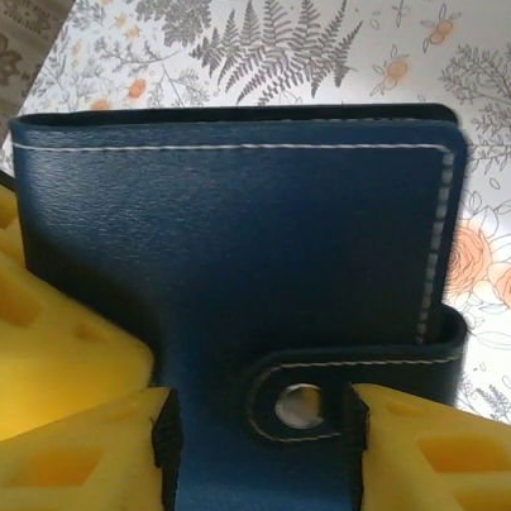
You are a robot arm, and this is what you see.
> What horizontal-and-vertical displacement aligns the gripper with the metal snap stud near (x=299, y=400)?
right: 7 mm, up: 3 mm
> Please report the distance between the lens and the metal snap stud near (x=299, y=400).
A) 21 mm B) 91 mm C) 10 mm D) 44 mm
B) 91 mm
